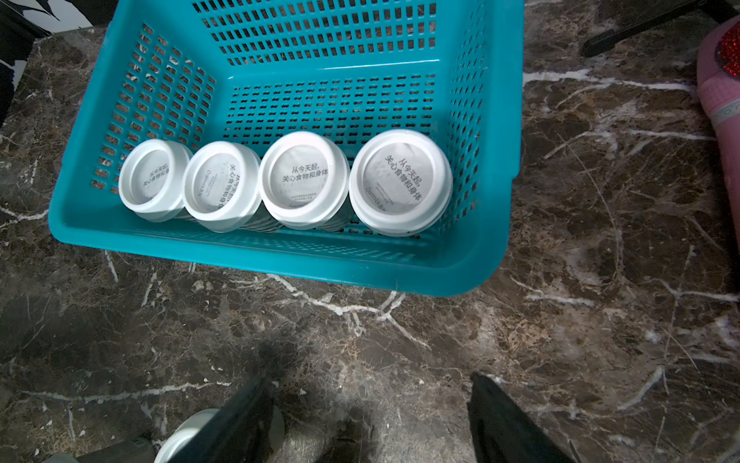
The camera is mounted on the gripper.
Input: is the turquoise basket at x=240, y=71 down or up from the yogurt cup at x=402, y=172 in the photo? one word answer
Output: Up
Input: hey, in this photo is the yogurt cup on the left or right side of the turquoise basket at x=240, y=71?
Output: Right
Input: Does the yogurt cup span less than 3 centimetres in width?
Output: No
Input: Toward the yogurt cup: does the turquoise basket at x=240, y=71 go closer to the camera or farther from the camera?
Output: Closer
